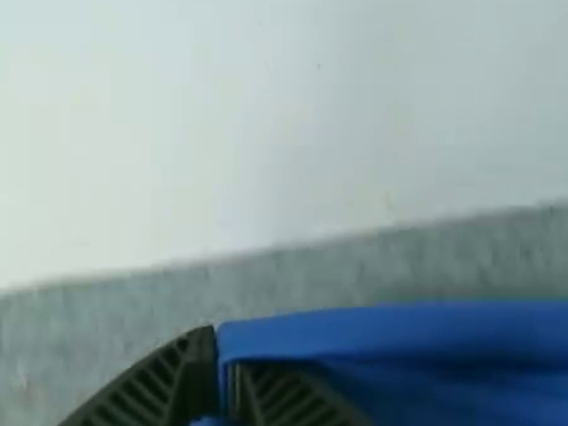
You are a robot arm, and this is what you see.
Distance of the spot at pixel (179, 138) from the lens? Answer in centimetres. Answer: 27.2 centimetres
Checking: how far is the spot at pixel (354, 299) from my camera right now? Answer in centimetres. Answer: 30.3 centimetres
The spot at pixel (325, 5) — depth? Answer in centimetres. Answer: 23.6 centimetres
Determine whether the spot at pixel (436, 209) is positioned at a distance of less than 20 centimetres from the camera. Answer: no
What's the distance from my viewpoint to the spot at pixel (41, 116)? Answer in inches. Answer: 10.0 inches
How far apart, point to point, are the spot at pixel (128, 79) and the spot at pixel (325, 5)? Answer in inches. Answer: 3.4 inches
